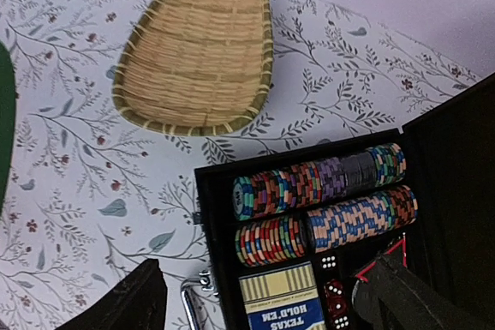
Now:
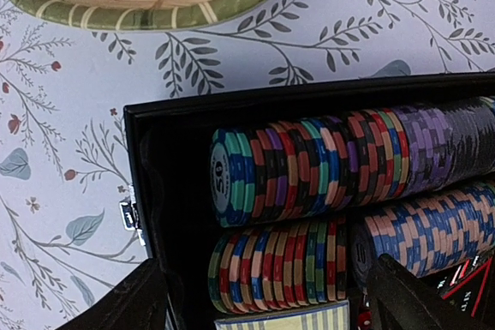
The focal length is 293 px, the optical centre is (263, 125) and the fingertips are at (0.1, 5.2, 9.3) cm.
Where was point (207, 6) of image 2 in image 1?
[227, 125]
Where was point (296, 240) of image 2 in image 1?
[275, 221]
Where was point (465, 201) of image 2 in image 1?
[362, 199]
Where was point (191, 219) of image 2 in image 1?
[225, 219]
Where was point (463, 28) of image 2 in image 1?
[365, 113]
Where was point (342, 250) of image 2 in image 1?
[295, 223]
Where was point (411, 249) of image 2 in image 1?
[330, 221]
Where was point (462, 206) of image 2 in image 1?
[361, 201]
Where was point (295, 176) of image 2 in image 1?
[269, 189]
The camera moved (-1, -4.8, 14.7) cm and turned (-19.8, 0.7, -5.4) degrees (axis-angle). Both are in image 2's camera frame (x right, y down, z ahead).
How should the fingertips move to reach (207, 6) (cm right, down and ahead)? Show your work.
In image 1: (227, 125)
Lens distortion: too large to triangulate
Depth by eye: about 10.4 cm
Right of the camera: about -2.1 cm
Down from the camera: about -4.5 cm
Offset = (right, down, depth) - fingertips = (-2.1, -4.5, 10.4) - (0.1, 5.2, 9.3) = (-2.2, -9.7, 1.1) cm
Would the fingertips close on that exact spot? no
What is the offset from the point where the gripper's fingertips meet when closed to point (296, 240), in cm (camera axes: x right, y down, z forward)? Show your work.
In image 1: (275, 221)
Lens distortion: small
Without the rotation = (275, 221) rotated by (19.8, -0.7, 5.4) degrees = (267, 117)
Disparity in y = 117 - 240 = -123 px
Pixels from centre = 117 - 125 = -8 px
Depth = (focal length * move down - pixels from centre * move ahead) / disparity = (293 * (-4.8) - (-8) * 14.7) / (-123) = (-1406.4 - (-117.6)) / (-123) = -1288.8 / (-123) = 10.5 cm
Right of the camera: about 1.3 cm
Down from the camera: about 4.4 cm
Offset = (right, down, depth) - fingertips = (1.3, 4.4, 10.5) - (0.1, 5.2, 9.3) = (1.2, -0.8, 1.2) cm
Would the fingertips close on that exact spot? maybe
